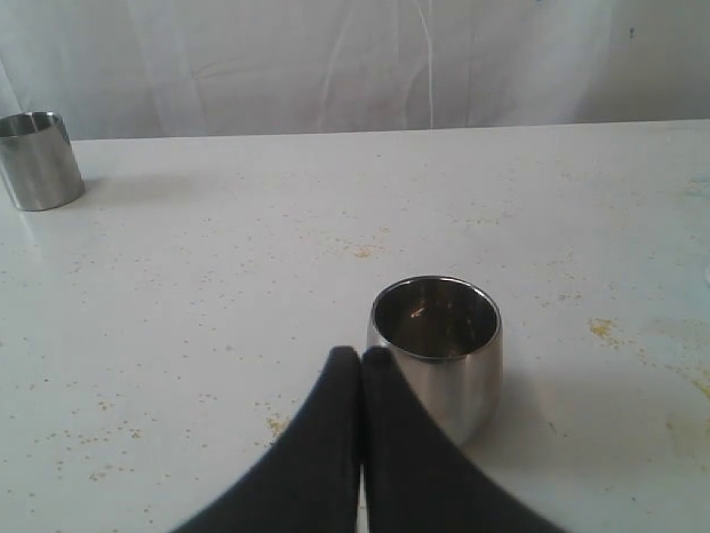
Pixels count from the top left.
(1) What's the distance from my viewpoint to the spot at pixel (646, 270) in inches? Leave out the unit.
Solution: 17.4
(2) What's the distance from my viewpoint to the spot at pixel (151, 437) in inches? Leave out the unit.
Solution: 12.8
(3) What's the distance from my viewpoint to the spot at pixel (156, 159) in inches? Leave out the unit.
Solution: 26.3
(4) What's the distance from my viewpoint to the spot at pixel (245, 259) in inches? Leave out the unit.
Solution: 18.6
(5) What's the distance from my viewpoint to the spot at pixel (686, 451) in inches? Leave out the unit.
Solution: 12.0
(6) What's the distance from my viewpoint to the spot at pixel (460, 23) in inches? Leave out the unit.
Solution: 27.7
